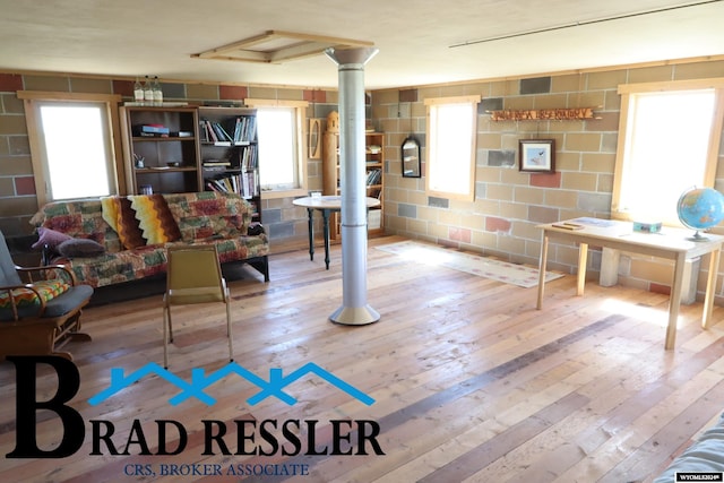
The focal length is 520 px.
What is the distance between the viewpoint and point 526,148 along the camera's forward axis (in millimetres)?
5645

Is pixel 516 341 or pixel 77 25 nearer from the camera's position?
pixel 77 25

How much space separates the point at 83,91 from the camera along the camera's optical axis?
5.12 metres

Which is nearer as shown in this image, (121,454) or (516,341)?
(121,454)

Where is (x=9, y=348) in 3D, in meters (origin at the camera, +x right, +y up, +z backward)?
(-2.25, -0.69, -3.29)

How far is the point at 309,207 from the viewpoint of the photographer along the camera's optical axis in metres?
5.44

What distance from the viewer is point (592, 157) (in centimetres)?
509

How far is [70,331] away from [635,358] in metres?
3.93

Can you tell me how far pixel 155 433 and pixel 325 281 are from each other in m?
2.80

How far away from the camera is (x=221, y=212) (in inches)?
213

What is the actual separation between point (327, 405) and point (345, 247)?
140 centimetres

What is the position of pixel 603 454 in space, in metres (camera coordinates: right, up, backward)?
(1.12, -0.99, -2.39)

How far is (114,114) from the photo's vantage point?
5.36 m

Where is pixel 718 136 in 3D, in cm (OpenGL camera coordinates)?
(291, 86, -421)

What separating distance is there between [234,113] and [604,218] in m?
4.21

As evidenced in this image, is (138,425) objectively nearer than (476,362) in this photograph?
Yes

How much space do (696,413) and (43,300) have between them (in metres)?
3.87

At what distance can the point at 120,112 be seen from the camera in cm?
533

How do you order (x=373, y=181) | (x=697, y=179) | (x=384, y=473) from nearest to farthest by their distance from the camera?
(x=384, y=473)
(x=697, y=179)
(x=373, y=181)

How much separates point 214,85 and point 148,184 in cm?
138

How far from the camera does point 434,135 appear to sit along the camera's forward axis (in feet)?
22.1

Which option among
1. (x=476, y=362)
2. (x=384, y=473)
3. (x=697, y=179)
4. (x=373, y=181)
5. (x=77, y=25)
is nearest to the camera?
(x=384, y=473)

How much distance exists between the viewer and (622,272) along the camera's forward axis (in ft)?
16.4
